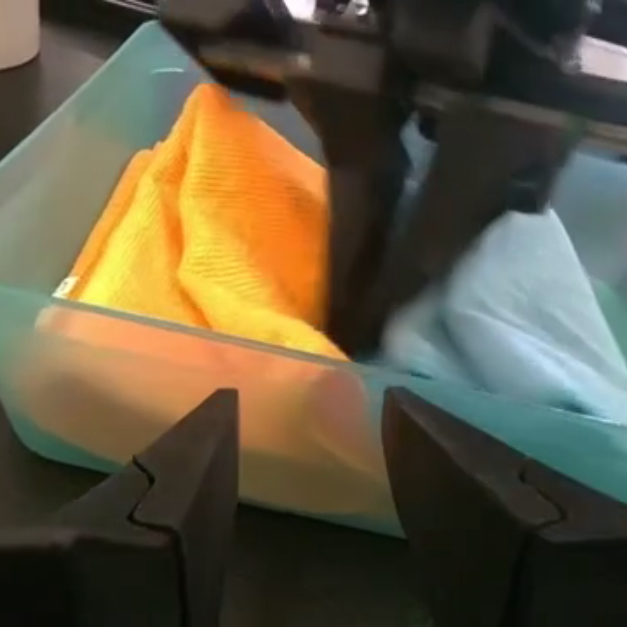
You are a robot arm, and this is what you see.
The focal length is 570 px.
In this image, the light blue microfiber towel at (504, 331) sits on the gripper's right.
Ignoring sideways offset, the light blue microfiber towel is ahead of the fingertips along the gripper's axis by 52 millimetres.
